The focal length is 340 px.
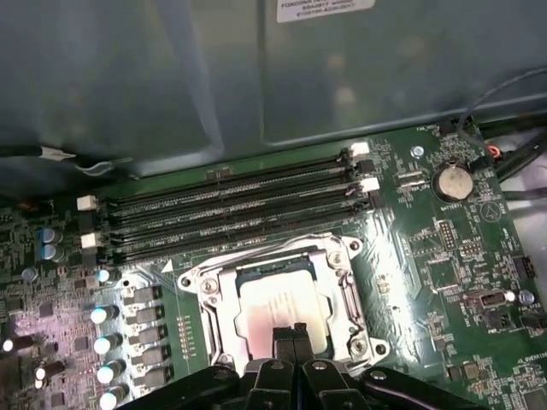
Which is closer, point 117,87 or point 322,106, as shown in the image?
point 117,87

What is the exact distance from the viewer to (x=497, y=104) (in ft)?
0.67

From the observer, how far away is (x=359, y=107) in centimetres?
17.0

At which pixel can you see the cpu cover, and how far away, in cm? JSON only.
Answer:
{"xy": [342, 286], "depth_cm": 17.9}

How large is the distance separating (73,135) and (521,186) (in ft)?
0.84

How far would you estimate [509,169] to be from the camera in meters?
0.21

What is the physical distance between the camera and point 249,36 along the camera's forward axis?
0.344ft

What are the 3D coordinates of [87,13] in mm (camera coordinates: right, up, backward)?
(-46, 49, -84)

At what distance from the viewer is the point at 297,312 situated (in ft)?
0.57

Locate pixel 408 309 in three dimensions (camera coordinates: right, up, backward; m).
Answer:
(0.074, -0.055, -0.184)

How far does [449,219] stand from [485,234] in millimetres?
23

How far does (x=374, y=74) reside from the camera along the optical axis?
143 mm

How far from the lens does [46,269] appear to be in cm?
18.2

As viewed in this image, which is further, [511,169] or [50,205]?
[511,169]

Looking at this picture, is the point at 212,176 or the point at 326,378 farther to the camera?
the point at 212,176

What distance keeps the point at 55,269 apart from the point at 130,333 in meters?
0.05

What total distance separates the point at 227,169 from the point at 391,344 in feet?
0.43

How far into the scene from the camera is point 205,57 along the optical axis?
0.11 meters
